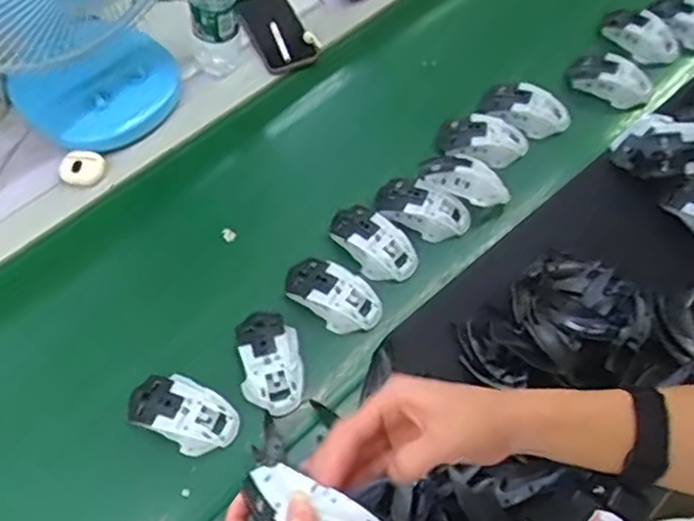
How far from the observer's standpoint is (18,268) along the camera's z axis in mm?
804

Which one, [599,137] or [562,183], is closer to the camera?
[562,183]

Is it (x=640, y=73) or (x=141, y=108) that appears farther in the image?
(x=640, y=73)

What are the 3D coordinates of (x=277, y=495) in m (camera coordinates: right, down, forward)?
(-0.046, 0.157, 0.451)

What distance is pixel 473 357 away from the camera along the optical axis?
0.719 m

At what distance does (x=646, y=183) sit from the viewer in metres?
0.897

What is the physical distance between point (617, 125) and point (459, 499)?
653 mm

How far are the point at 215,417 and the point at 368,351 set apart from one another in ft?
0.587

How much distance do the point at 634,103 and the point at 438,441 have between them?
2.518 ft

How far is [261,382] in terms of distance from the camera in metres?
0.719

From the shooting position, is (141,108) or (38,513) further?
(141,108)

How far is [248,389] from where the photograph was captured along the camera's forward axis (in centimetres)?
72.7

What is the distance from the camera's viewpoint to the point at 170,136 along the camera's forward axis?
959 millimetres

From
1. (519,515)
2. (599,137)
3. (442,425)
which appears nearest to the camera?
(442,425)

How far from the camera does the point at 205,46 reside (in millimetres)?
926

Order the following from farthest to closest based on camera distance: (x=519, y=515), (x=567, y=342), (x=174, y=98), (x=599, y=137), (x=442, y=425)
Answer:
1. (x=599, y=137)
2. (x=174, y=98)
3. (x=567, y=342)
4. (x=519, y=515)
5. (x=442, y=425)

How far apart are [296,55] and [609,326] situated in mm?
554

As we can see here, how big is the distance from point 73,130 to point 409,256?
463 mm

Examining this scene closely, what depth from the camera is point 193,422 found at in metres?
0.695

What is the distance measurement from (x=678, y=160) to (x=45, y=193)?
803mm

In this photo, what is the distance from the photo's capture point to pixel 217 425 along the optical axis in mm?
705

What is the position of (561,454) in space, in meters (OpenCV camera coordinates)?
(0.150, 0.136, 0.469)

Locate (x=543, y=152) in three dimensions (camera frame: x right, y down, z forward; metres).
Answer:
(0.324, -0.177, 1.111)
